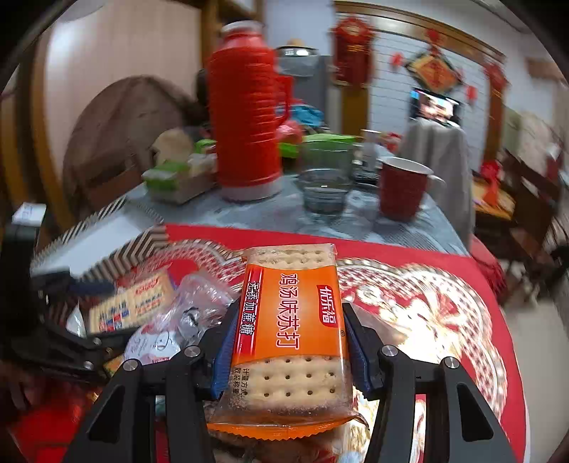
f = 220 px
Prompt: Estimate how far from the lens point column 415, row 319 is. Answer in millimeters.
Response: 173 millimeters

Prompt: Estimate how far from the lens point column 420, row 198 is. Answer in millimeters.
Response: 289 millimeters

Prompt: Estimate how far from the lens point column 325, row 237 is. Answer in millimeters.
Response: 288 millimeters

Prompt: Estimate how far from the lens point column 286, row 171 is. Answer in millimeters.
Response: 530 millimeters

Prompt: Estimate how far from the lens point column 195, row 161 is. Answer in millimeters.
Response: 402 millimeters

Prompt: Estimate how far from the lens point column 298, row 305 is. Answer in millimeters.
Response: 111 millimeters

